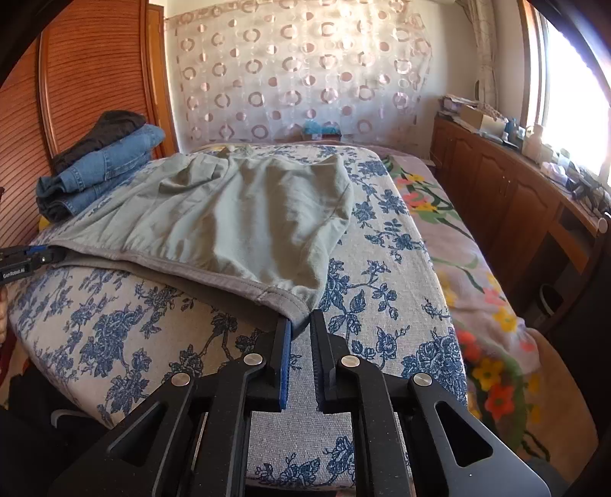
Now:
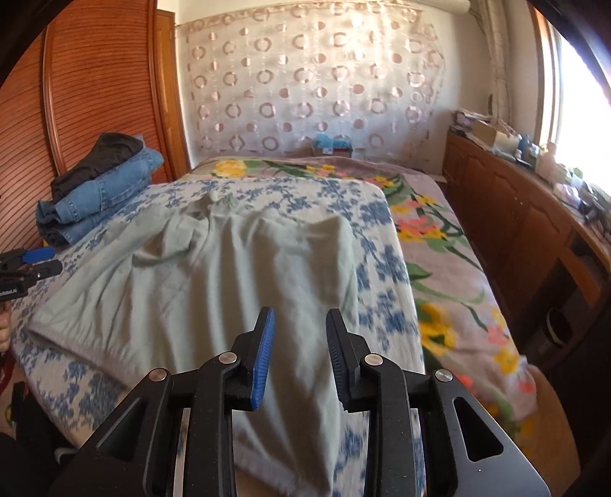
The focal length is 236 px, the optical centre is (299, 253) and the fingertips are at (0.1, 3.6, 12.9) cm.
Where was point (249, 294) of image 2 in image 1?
[260, 207]
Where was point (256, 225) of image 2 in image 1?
[269, 162]
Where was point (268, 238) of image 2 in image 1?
[278, 168]
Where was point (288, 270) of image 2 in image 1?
[298, 188]
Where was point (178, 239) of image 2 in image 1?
[202, 172]
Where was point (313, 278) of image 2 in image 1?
[321, 193]
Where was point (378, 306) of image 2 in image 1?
[386, 230]
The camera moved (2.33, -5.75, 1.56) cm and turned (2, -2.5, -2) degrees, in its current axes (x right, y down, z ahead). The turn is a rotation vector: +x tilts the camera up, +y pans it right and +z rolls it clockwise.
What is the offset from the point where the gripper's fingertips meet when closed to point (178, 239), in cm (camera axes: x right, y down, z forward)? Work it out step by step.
In image 1: (202, 172)
Lens distortion: too large to triangulate
Estimated depth: about 24.6 cm
Right of the camera: about -14.0 cm
Down from the camera: about -1.5 cm
Offset = (right, down, depth) - fingertips = (-14.0, -1.5, 24.6) - (0.1, 3.6, 12.9) = (-14.1, -5.1, 11.7) cm
Between the fingers? no
